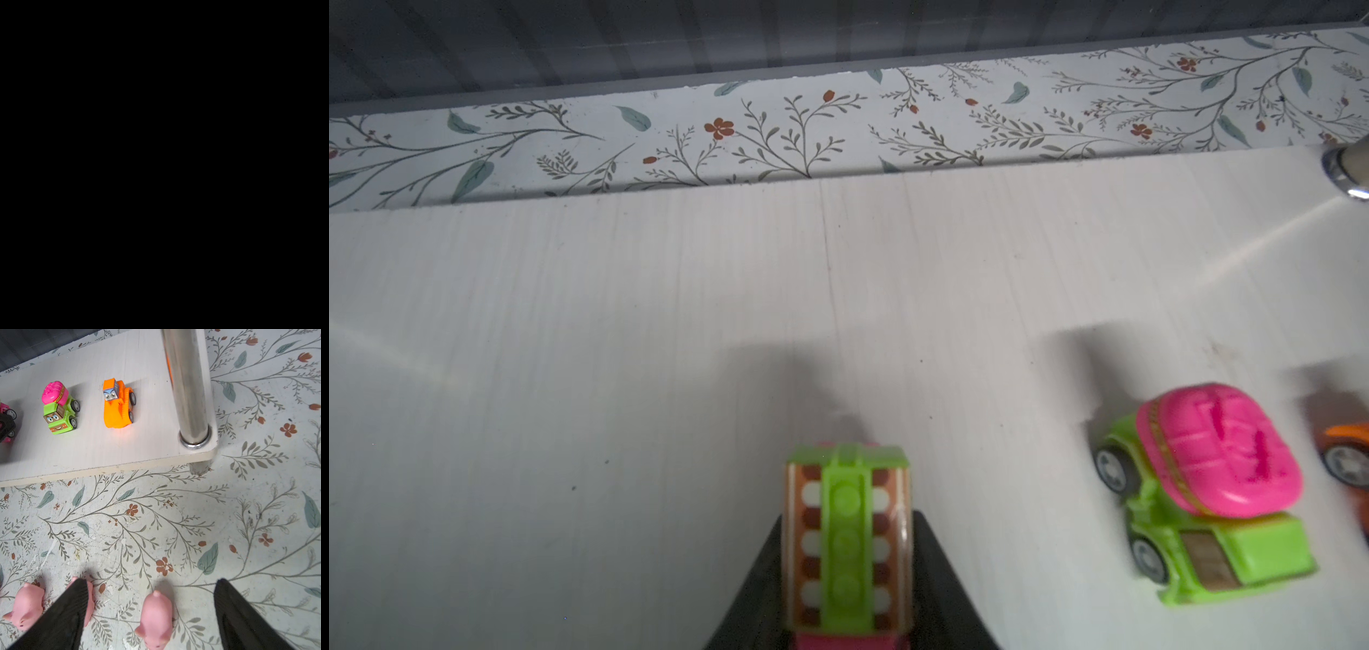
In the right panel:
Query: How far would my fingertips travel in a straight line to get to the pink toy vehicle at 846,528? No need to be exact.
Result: Right now, the pink toy vehicle at 846,528 is 3 cm from the gripper tips.
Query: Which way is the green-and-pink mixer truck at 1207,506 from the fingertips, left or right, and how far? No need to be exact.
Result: The horizontal offset in the image from the tool tip to the green-and-pink mixer truck at 1207,506 is 9 cm to the right.
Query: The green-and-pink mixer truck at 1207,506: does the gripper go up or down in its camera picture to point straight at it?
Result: In the camera picture, the jaws need to travel toward the green-and-pink mixer truck at 1207,506 by going up.
